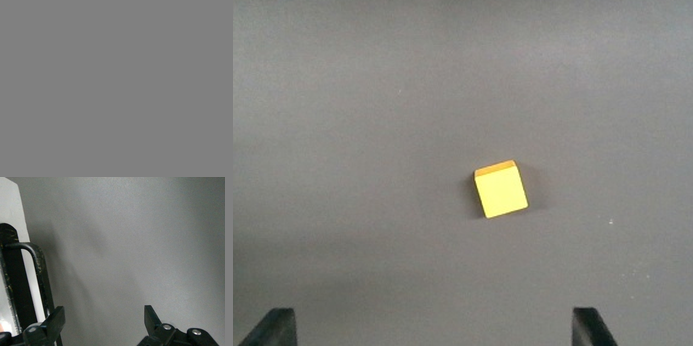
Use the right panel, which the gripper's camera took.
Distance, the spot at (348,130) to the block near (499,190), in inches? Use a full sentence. The real-world distance between the spot at (348,130) and the block near (499,190) is approximately 7.9 inches.
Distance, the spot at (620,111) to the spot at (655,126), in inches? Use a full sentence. The real-world distance between the spot at (620,111) and the spot at (655,126) is approximately 1.9 inches.
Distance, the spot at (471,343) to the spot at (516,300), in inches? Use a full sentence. The real-world distance between the spot at (471,343) and the spot at (516,300) is approximately 3.3 inches.
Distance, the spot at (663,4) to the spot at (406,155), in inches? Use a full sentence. The real-world distance between the spot at (663,4) and the spot at (406,155) is approximately 14.1 inches.
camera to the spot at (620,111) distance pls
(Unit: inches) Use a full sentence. In camera coordinates, the spot at (620,111) has a depth of 22.7 inches.
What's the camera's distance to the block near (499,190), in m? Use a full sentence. The range from the camera to the block near (499,190) is 0.543 meters.
